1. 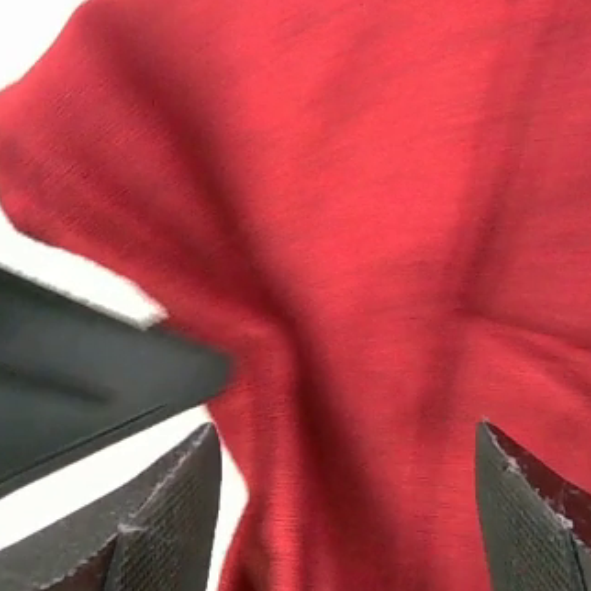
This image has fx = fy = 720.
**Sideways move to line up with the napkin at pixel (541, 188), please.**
5.0 cm right

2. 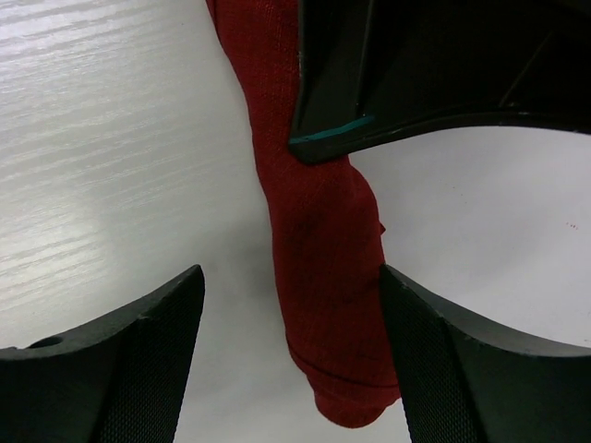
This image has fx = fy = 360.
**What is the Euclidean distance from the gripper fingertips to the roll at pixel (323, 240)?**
2.0 cm

